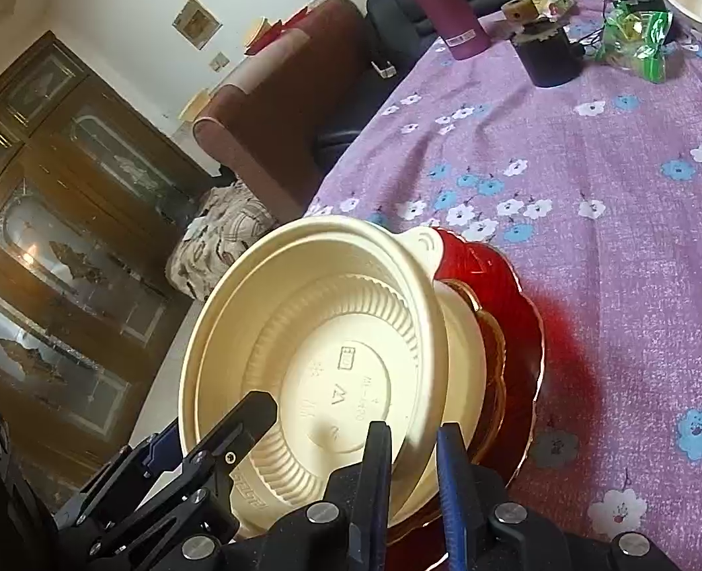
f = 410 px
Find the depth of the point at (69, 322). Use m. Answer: Approximately 2.45 m.
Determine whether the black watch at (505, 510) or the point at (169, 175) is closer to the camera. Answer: I can't tell, because I don't see any black watch.
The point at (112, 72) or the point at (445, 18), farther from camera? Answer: Farther: the point at (112, 72)
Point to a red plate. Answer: (519, 334)
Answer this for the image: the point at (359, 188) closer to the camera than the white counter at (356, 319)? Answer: I can't tell, because I don't see any white counter.
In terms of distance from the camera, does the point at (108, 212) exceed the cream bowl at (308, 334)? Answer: Yes.
